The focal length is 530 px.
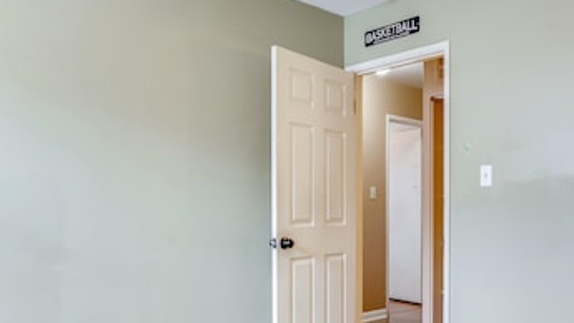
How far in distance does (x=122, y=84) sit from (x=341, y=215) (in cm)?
152

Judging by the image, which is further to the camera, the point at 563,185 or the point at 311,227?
the point at 311,227

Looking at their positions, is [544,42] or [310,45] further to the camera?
[310,45]

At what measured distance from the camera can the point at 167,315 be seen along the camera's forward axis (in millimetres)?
2870

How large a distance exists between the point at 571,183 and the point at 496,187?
412mm

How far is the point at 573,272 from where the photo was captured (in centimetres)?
242

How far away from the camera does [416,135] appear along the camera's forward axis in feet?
19.9

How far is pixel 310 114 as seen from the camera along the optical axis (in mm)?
3314

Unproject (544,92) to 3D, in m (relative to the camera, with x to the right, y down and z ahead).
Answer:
(1.33, -0.36, 2.63)

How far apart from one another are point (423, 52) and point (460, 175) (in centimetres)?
81

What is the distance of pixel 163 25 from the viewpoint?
3.00 meters

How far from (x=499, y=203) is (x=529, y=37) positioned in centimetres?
89

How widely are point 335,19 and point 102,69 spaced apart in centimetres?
167

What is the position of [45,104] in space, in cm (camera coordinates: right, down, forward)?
(-107, -25, 262)

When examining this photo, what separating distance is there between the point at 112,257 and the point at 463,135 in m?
1.99

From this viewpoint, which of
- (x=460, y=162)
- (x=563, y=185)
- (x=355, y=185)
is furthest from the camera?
(x=355, y=185)

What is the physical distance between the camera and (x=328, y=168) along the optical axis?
3397 millimetres

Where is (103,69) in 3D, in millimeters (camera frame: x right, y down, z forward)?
(-873, -437, 2798)

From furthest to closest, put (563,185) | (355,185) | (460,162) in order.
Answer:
(355,185)
(460,162)
(563,185)

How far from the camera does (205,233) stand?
3053 millimetres

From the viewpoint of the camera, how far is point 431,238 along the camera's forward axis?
4298 mm

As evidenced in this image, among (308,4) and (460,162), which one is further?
(308,4)

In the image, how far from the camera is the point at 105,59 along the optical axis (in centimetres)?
281
